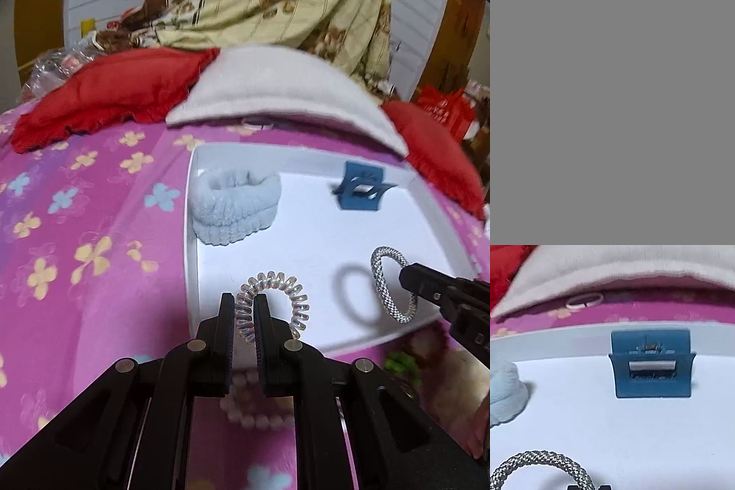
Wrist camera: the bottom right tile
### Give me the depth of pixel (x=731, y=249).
29.4 cm

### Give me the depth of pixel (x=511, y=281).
38.6 cm

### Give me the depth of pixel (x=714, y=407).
20.1 cm

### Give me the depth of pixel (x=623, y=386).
21.7 cm

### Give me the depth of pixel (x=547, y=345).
26.9 cm

